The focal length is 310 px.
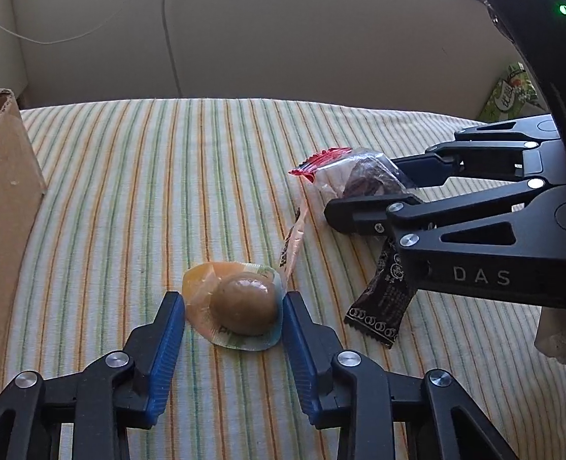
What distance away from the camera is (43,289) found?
0.107m

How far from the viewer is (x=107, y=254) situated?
12.6 centimetres

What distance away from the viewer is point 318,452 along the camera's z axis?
0.098 meters

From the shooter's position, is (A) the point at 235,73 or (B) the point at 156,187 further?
(A) the point at 235,73

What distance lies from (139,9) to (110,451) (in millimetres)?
559

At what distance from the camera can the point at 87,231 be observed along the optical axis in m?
0.129

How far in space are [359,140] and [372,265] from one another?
0.356ft

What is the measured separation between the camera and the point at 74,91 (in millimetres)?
455

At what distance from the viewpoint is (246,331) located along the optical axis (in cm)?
11.5

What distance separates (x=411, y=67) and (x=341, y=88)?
186mm

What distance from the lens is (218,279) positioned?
0.119 meters

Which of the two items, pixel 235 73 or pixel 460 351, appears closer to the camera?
pixel 460 351

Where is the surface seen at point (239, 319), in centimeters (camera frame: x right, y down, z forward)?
(-1.5, 3.3, 11.2)

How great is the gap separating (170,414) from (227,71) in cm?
55.8

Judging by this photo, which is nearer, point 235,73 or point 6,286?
point 6,286

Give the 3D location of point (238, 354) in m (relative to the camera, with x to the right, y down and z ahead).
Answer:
(-0.016, 0.049, 0.116)

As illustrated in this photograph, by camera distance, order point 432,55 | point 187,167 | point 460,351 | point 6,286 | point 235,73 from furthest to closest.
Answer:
1. point 432,55
2. point 235,73
3. point 187,167
4. point 460,351
5. point 6,286

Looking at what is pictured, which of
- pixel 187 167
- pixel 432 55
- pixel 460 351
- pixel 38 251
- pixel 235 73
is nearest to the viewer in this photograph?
pixel 38 251

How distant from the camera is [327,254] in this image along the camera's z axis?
155 mm

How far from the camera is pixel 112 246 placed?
0.424 ft

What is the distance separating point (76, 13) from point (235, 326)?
555 mm

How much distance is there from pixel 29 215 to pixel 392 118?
0.278 m

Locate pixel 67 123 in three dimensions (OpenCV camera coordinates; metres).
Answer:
(-0.147, -0.075, 0.171)
